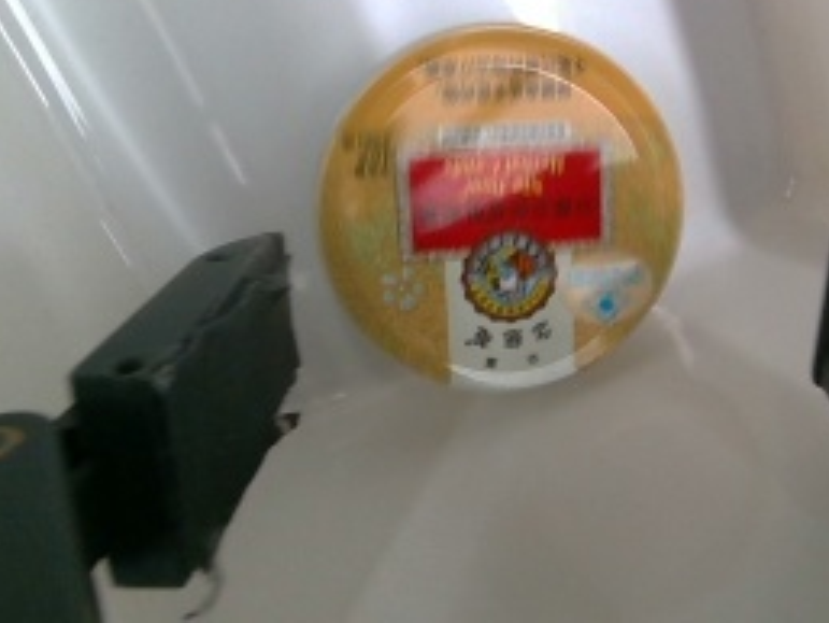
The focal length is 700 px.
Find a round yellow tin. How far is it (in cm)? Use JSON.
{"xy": [501, 185], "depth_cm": 13.0}
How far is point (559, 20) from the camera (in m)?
0.153
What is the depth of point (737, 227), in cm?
17.3
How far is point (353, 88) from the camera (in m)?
0.150
